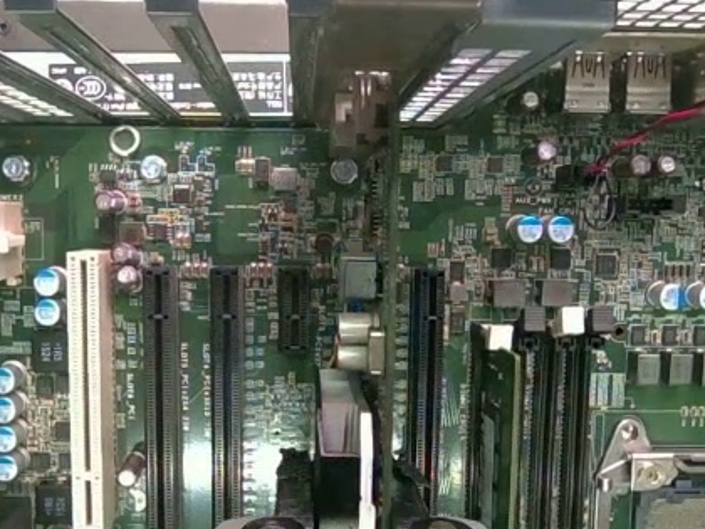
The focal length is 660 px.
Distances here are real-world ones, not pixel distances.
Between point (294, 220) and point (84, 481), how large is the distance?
100mm

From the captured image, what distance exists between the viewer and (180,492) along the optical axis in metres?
0.204

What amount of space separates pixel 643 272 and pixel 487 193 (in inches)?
2.20

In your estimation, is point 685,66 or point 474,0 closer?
point 474,0

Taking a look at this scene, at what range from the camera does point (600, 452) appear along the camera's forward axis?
21.6cm

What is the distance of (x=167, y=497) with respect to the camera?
0.203 meters

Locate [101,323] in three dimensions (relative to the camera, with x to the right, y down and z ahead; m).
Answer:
(-0.075, 0.017, 0.192)

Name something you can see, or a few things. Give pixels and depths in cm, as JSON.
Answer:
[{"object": "green motherboard", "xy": [198, 199], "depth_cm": 20.1}, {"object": "gpu", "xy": [346, 467], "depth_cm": 12.9}]

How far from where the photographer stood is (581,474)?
0.214 metres

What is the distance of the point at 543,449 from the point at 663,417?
0.134 feet

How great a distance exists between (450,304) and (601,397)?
2.27 inches

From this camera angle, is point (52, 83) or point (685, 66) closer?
point (52, 83)

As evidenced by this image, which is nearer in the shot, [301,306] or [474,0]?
[474,0]

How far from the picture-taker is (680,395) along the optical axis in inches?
8.52

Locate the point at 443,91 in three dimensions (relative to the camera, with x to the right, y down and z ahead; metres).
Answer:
(0.020, -0.038, 0.149)

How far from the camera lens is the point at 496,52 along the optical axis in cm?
11.3

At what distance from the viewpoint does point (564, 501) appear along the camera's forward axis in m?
0.215

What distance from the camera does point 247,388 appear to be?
0.672 ft
